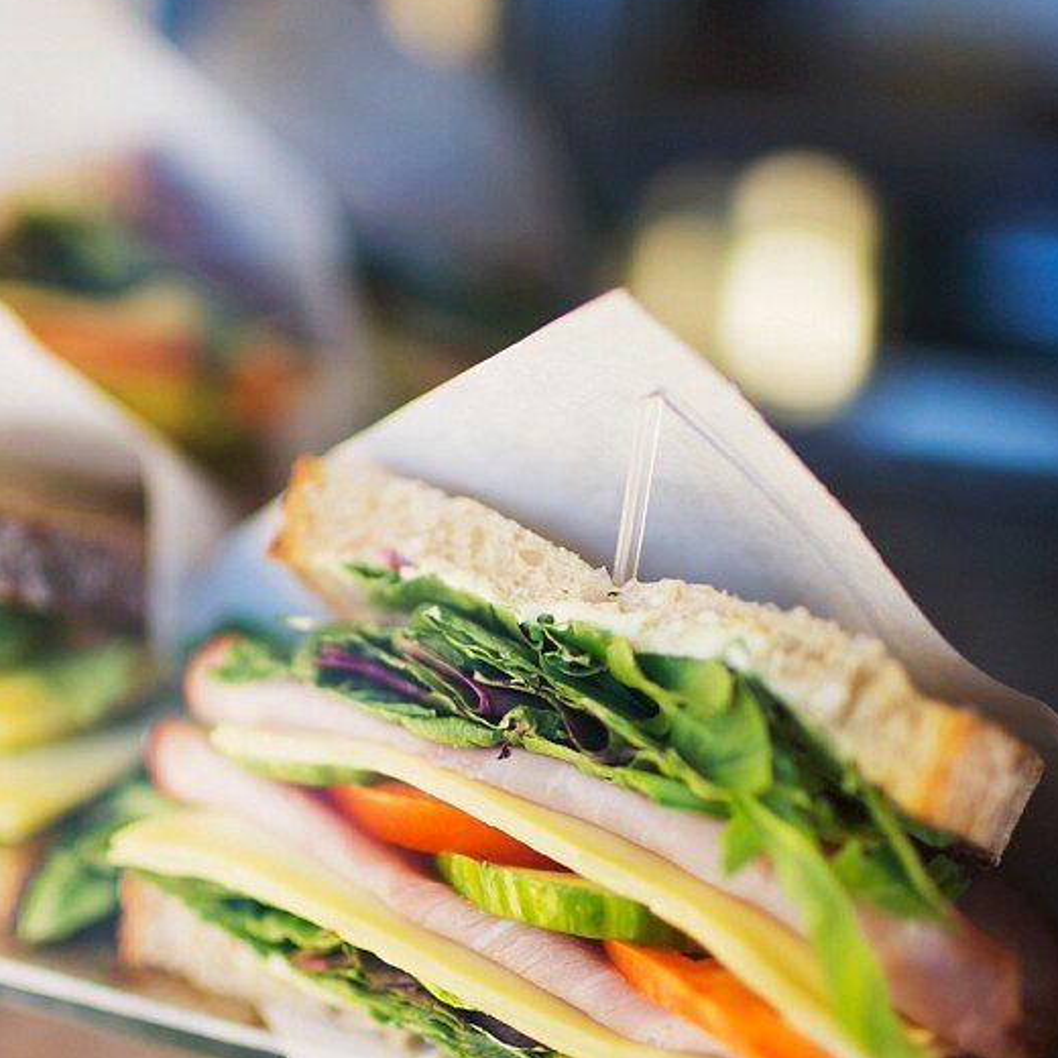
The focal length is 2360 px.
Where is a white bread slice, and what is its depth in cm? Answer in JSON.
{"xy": [668, 623], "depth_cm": 32.6}
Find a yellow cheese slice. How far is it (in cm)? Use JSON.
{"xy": [595, 861], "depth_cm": 33.2}
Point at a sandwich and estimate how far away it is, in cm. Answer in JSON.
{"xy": [609, 857], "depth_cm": 33.2}
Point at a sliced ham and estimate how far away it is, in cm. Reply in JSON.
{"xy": [906, 953], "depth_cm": 31.8}
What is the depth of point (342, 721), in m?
0.366
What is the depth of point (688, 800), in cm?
32.6
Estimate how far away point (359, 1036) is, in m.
0.372
